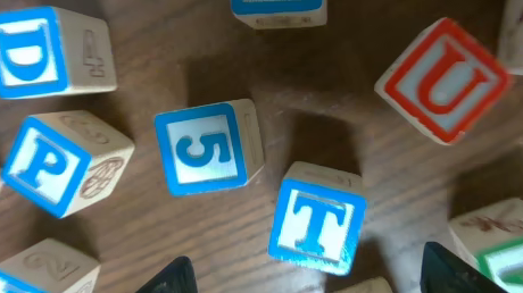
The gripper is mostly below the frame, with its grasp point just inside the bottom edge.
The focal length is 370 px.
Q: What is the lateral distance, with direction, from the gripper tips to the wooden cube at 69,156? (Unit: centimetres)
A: Left: 8.4 cm
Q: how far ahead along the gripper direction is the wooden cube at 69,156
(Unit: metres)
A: 0.049 m
